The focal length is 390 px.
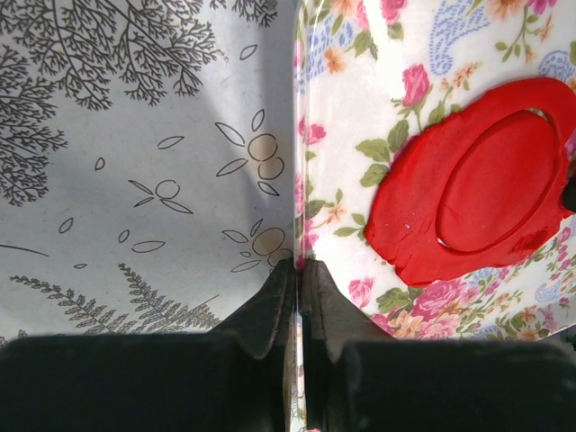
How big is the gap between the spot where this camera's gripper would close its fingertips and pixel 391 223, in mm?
39

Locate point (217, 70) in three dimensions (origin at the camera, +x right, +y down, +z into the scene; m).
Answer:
(-0.019, -0.039, 0.105)

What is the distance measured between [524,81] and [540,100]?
0.012 metres

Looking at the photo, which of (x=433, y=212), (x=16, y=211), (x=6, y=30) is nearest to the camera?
(x=6, y=30)

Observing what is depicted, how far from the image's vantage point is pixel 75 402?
0.031 m

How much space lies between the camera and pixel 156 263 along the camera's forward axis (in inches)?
5.11

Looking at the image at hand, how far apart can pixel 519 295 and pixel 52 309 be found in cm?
24.2

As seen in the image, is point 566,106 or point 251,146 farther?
point 566,106

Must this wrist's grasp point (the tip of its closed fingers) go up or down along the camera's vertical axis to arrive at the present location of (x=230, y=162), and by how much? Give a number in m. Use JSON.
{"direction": "up", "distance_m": 0.037}

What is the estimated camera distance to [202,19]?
9.7 cm

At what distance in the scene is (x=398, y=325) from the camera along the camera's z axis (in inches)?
7.74

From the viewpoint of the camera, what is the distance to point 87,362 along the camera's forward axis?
0.033 metres

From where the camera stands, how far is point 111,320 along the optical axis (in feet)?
0.444

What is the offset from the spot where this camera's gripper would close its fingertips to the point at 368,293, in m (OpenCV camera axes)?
(0.031, 0.015, 0.024)

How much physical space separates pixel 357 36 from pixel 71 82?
0.076 metres

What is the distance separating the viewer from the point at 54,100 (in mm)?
96

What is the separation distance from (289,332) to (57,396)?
51 millimetres

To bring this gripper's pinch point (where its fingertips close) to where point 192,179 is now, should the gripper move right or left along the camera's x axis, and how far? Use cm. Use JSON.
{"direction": "left", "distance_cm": 3.5}

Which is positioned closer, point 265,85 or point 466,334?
point 265,85

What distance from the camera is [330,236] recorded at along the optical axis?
0.146m

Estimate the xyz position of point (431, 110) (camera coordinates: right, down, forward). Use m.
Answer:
(0.050, -0.037, 0.132)

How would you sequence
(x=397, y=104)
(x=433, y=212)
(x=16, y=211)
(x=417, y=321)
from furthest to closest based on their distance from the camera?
(x=417, y=321)
(x=433, y=212)
(x=397, y=104)
(x=16, y=211)

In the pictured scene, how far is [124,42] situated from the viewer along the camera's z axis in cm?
9.4

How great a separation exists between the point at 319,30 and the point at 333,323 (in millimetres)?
77

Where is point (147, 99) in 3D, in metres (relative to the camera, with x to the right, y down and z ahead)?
(-0.036, -0.030, 0.103)

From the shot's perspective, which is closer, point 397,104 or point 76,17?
point 76,17

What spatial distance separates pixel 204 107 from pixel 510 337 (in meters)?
0.243
